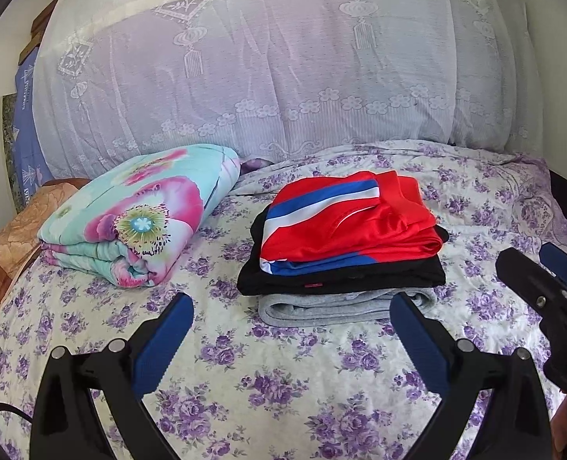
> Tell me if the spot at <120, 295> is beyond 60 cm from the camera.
no
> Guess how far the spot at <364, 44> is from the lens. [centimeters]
42.6 cm
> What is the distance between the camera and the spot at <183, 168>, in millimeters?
464 mm
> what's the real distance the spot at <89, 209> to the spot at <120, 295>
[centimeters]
20.6 cm
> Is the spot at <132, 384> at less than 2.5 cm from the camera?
no
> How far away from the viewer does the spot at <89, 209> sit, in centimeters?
36.8 cm
